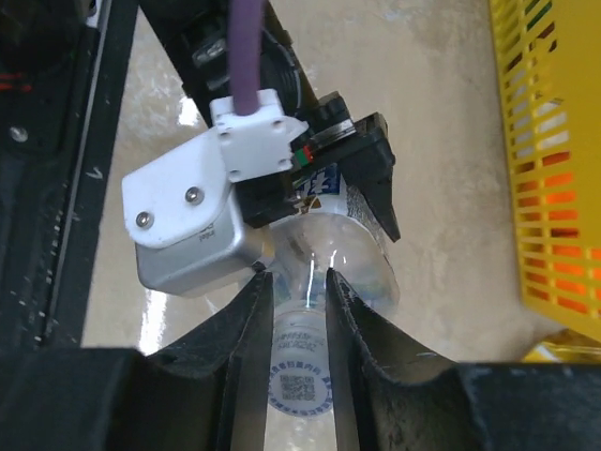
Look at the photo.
How far back from the lens is the surface at <341, 21> (centimetres)?
~43.4 centimeters.
Straight-line distance, the surface at <318, 12> to the surface at <120, 211> (centimetres)?
~28.3 centimeters.
what depth is the surface at <318, 12> at
I need it in centimetres.
~43.3 centimeters.
Which would the camera see as farther away: the surface at <213, 162> or the surface at <120, 211>?
The surface at <120, 211>.
How far is the surface at <499, 173> from where the picture was taken (centimetres)?
~43.5 centimeters.
Measure the surface at <384, 36> to the surface at <88, 192>, straight line. I need it in centimetres.
~33.5 centimeters.
Could you estimate how far the surface at <384, 36> is from the camera (centimetres)?
~43.6 centimeters.
how far is it the surface at <499, 173> to the surface at <341, 21>
I need it in centimetres.
~22.7 centimeters.
